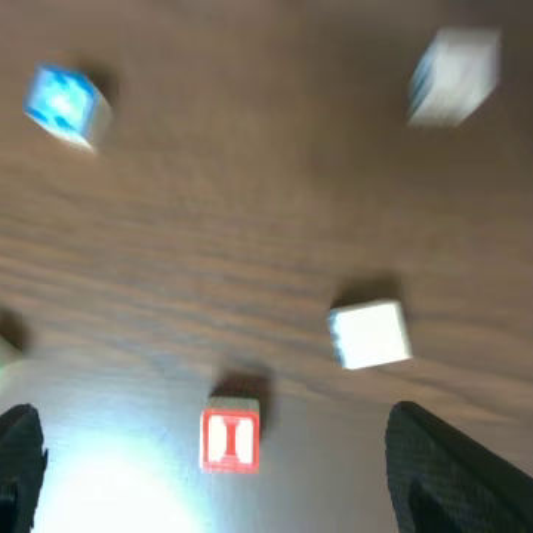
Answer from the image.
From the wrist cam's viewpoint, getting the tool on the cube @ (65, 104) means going up.
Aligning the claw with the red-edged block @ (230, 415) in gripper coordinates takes 0.4 in to the right and 4.0 in down.
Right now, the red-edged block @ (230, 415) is 6.3 in from the gripper tips.
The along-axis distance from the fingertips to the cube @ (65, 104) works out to 8.1 in.
